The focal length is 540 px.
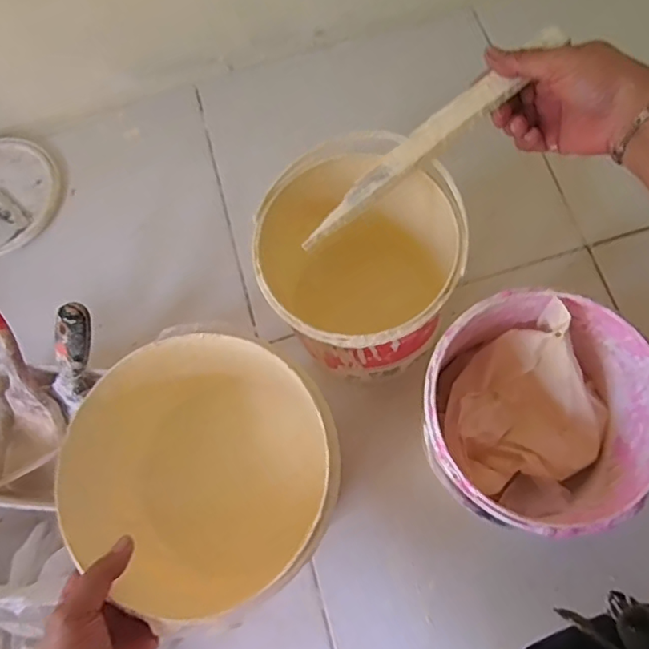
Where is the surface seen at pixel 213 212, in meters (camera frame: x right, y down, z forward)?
(-0.138, -0.140, 0.685)

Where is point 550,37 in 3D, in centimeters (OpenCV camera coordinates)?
(17.1, -21.7, 39.8)

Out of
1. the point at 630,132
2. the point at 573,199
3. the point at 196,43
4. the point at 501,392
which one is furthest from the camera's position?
the point at 196,43

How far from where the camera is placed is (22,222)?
69.9 cm

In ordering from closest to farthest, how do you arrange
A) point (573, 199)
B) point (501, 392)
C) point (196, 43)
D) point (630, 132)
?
point (630, 132), point (501, 392), point (573, 199), point (196, 43)

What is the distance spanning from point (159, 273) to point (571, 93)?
0.490 m

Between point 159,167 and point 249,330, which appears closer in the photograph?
point 249,330

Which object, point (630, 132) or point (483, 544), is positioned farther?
point (483, 544)

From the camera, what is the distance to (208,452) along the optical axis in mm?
501

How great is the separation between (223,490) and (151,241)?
337 millimetres

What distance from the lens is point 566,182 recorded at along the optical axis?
0.628 m

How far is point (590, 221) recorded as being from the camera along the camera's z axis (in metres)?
0.610

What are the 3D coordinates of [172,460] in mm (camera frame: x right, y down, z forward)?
(-133, 119, 483)

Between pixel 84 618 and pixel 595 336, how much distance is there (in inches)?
17.13

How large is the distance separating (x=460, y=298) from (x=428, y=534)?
256 millimetres

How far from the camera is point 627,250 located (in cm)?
58.3

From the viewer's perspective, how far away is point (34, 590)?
0.455 metres

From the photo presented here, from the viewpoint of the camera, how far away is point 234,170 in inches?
27.41

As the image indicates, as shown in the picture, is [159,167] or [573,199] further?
[159,167]

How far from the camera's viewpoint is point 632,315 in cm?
58.5

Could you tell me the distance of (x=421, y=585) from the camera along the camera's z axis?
53.5 centimetres

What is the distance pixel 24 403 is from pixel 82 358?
0.116m

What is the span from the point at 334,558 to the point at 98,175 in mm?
549
